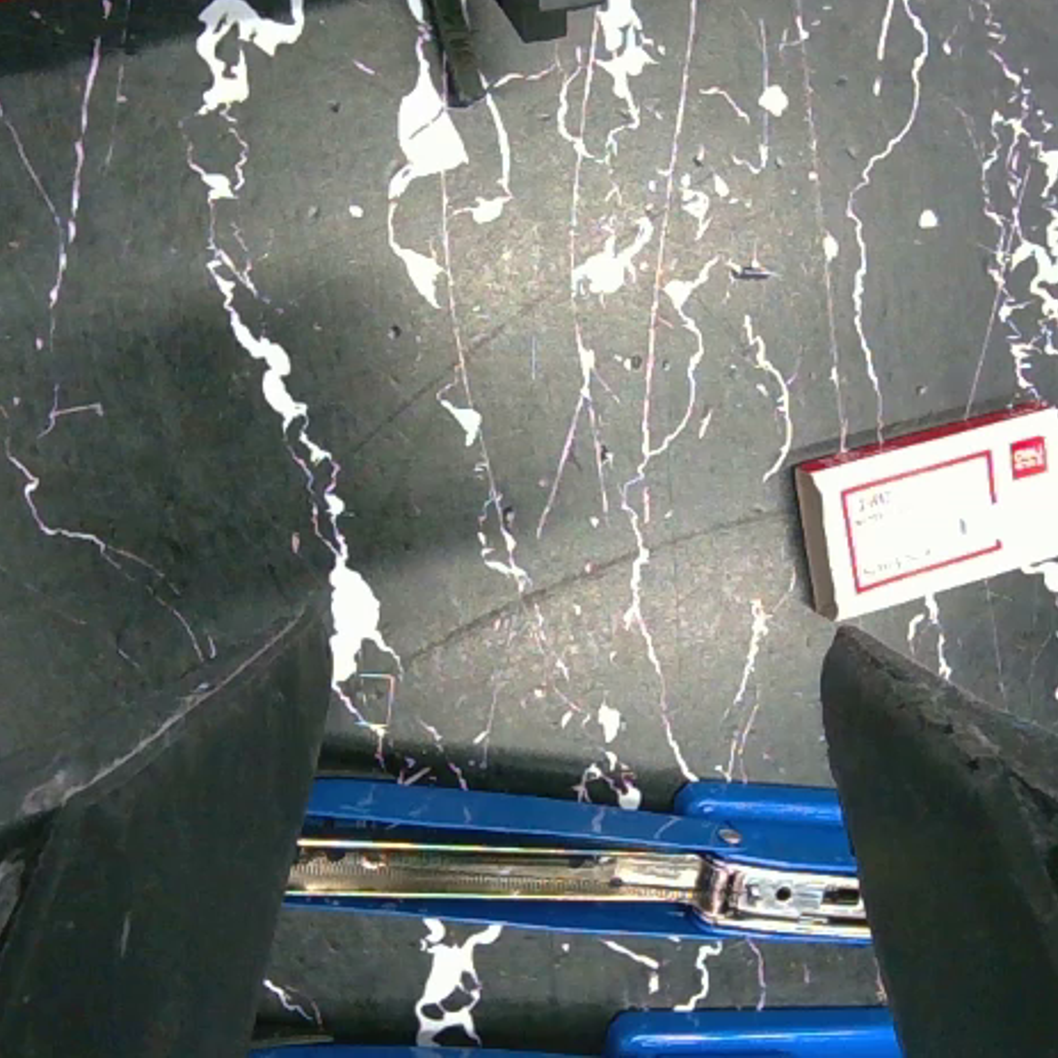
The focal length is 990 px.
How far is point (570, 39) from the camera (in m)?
0.215
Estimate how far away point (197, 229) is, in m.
0.206
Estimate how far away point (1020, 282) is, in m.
0.250
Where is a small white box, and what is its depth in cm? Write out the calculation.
Position in the image: (933, 510)
Edges: (916, 432), (957, 584)
Apparent size = √((957 - 916)² + (584 - 432)²) = 157 px
Actual size ≈ 4.1 cm
Depth = focal length · actual size / apparent size = 990 · 4.1 / 157 = 25.9 cm
